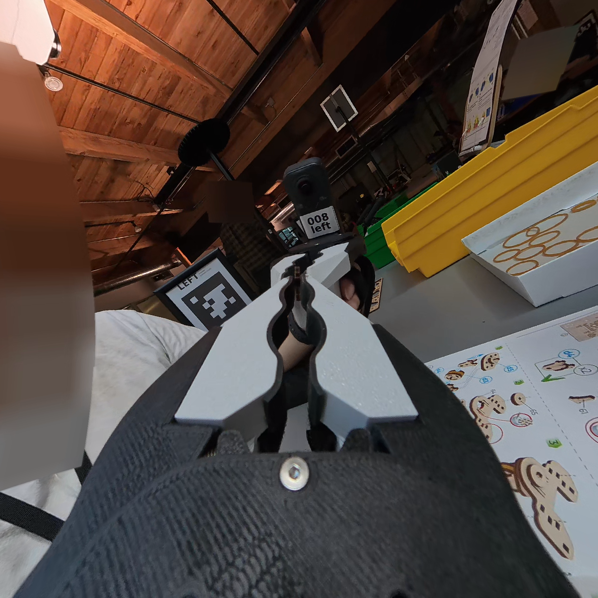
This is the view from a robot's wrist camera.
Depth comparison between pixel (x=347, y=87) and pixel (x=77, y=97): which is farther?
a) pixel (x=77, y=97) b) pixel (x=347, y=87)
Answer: b
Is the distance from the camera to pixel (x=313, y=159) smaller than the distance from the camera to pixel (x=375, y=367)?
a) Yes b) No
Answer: b
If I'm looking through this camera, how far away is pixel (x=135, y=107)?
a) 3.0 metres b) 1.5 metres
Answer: a
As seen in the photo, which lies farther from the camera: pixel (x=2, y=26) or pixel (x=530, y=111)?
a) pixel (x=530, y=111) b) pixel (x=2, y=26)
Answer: a
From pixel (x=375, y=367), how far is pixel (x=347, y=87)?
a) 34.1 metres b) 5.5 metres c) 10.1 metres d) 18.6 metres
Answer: b
